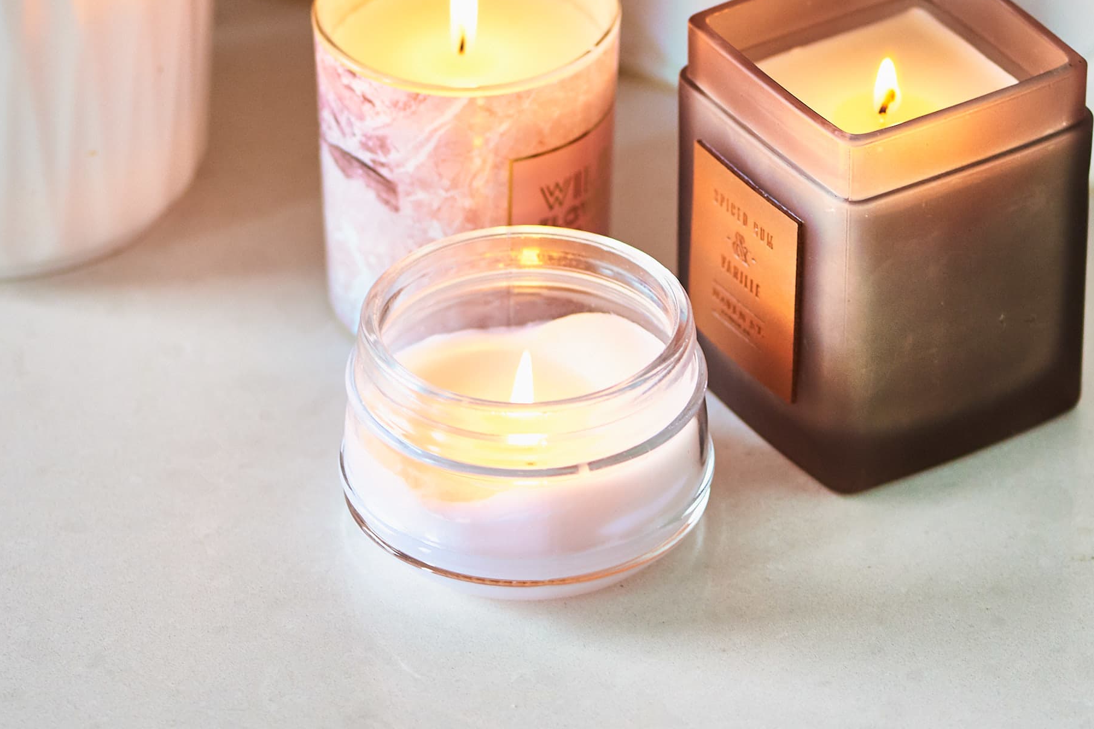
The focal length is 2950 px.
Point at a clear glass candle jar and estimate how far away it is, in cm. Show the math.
Pixel: (526, 411)
Opposite edges: (349, 371), (710, 454)
Apparent span = sqrt((710 - 349)^2 + (454 - 371)^2) = 370 px
True span ≈ 8.9 cm
Distance = focal length * true span / apparent span = 2950 * 8.9 / 370 = 71.0 cm
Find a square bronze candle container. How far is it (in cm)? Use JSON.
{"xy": [886, 228], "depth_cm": 70.7}
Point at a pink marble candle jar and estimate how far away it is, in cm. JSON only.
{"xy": [459, 98], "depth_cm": 74.2}
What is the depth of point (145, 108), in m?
0.79
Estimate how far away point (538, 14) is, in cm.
81.2
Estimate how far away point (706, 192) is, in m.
0.75
